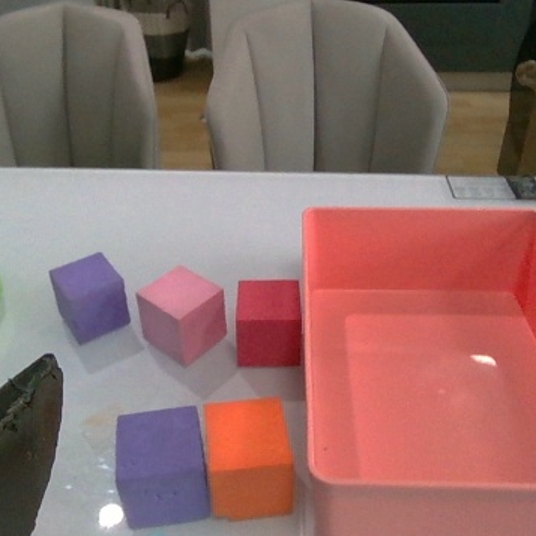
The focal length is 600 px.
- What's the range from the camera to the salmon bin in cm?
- 63.2 centimeters.
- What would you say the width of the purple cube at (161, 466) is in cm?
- 6.1 centimeters.
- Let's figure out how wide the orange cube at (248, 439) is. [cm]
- 5.9 centimeters.
